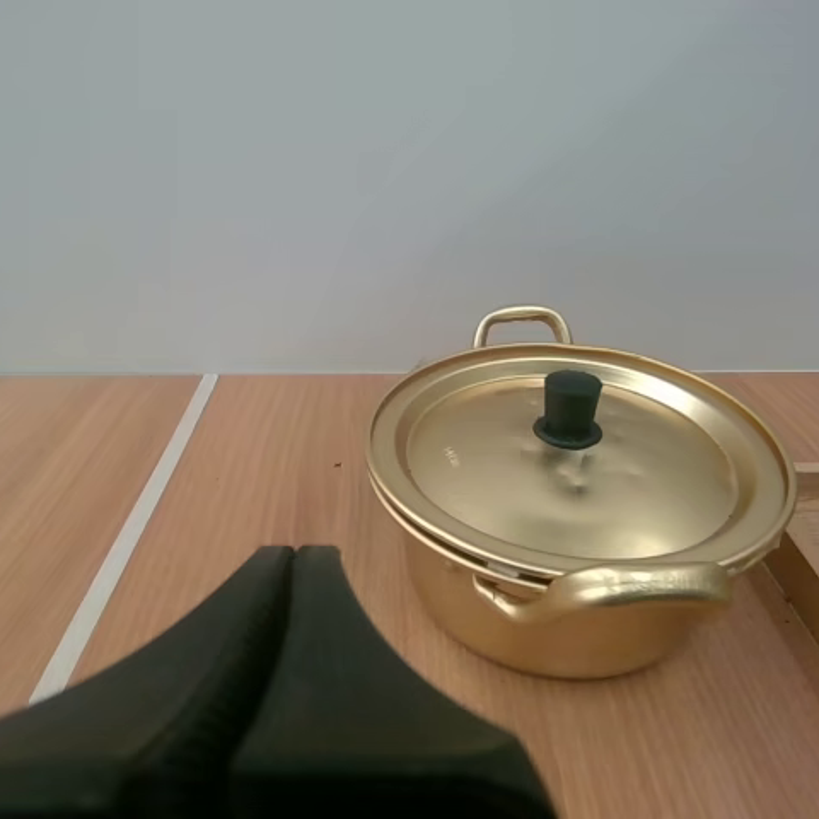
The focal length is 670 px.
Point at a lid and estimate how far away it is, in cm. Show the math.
Pixel: (545, 459)
Opposite edges: (400, 384), (766, 548)
Span in pixels = sqrt((766 - 400)^2 + (548 - 384)^2) = 401 px
Real span: about 17.0 cm
Distance from the camera = focal length * real span / span in pixels = 670 * 17.0 / 401 = 28.4 cm
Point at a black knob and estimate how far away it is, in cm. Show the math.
Pixel: (567, 427)
Opposite edges: (567, 371), (567, 449)
Span in pixels = 449 - 371 = 78 px
Real span: about 3.3 cm
Distance from the camera = focal length * real span / span in pixels = 670 * 3.3 / 78 = 28.3 cm
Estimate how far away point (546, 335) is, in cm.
47.2
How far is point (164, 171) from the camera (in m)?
0.42
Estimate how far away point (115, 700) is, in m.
0.06
